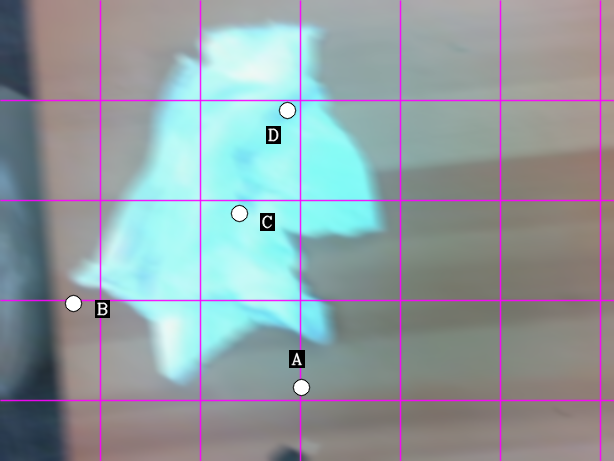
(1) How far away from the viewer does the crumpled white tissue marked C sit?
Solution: about 49.1 centimetres
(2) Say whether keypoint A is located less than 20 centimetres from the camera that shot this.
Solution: no
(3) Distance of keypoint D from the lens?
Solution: about 50.1 centimetres
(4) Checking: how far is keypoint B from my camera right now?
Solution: about 51.2 centimetres
